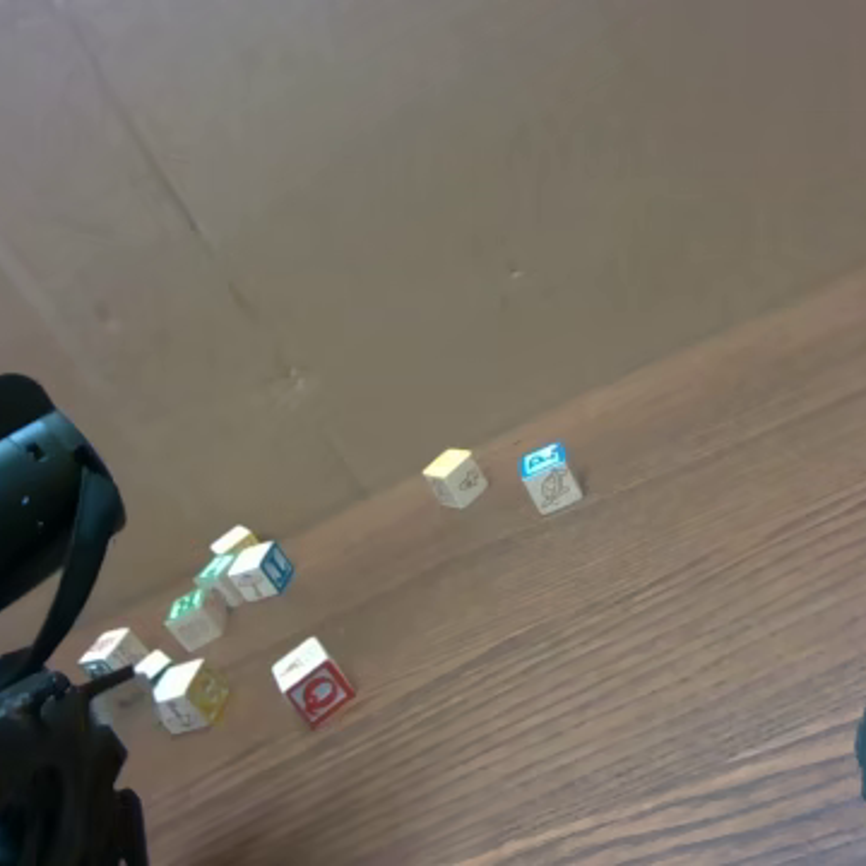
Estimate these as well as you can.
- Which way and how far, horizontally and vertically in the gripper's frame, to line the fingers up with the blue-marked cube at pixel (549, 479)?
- Right: 3 centimetres / down: 16 centimetres
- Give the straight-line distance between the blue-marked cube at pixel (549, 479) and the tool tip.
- 40 centimetres
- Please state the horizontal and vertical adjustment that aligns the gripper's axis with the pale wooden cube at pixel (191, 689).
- Left: 18 centimetres / down: 27 centimetres
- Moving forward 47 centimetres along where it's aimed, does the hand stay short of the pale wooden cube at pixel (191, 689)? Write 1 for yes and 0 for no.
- 0
